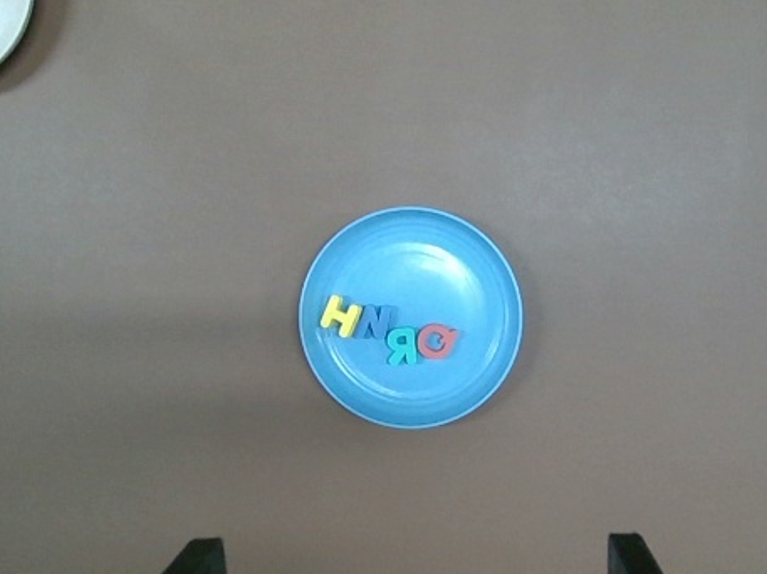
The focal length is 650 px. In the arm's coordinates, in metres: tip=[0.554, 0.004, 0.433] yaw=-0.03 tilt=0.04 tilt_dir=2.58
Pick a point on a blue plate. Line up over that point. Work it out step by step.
Blue plate: pixel (412, 297)
Spot straight below the gripper: (462, 328)
Error right in the picture ≈ -0.045 m
Error up in the picture ≈ 0.030 m
Picture right, in the arm's axes = (cos(yaw), sin(yaw)) = (cos(-0.03), sin(-0.03)) = (1.000, -0.030)
Picture up, in the arm's axes = (-sin(yaw), cos(yaw)) = (0.030, 1.000)
Move = error right × picture right + error up × picture up = -0.045 × (1.000, -0.030) + 0.030 × (0.030, 1.000) = (-0.044, 0.031) m
New position = tip + move = (0.554, 0.004) + (-0.044, 0.031) = (0.510, 0.035) m
Length of the move = √((-0.044)² + 0.031²) = 0.054 m
Lined up before the move (within 0.02 m)? 0.054 ≥ 0.02, so no
